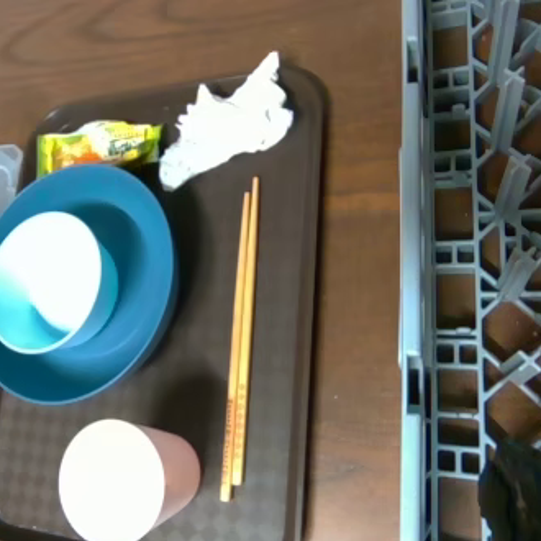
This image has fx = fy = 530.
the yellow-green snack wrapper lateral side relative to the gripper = Left.
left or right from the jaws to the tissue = Right.
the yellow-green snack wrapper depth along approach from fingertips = 44 centimeters.
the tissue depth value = 44 centimeters.
